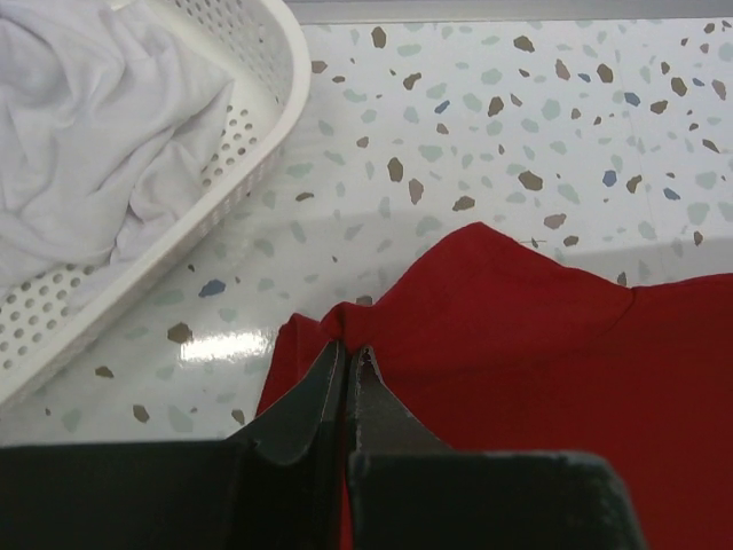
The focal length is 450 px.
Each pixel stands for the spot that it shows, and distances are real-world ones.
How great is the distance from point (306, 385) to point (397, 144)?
29.0 centimetres

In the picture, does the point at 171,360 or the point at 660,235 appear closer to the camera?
the point at 171,360

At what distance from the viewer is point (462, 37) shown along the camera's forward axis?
383mm

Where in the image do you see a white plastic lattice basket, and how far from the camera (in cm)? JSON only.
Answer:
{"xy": [286, 79], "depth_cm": 28.7}

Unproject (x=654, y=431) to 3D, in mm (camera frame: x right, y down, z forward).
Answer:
(200, 109, 314)

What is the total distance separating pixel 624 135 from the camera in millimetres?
383

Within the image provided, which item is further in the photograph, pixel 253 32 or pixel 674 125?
pixel 674 125

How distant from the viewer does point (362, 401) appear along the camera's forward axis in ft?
0.307

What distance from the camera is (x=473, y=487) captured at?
3.2 cm

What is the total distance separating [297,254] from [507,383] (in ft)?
0.583

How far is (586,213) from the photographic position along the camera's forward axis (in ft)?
1.201

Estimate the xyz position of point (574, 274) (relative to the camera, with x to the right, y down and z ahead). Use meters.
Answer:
(0.144, -0.003, 0.319)

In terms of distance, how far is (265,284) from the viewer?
1.073 feet

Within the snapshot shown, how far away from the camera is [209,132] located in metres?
0.326

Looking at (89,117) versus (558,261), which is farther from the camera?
(558,261)

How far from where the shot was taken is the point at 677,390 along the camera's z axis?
1.041 feet

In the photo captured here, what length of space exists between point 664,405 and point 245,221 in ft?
1.091

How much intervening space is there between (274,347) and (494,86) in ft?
0.921
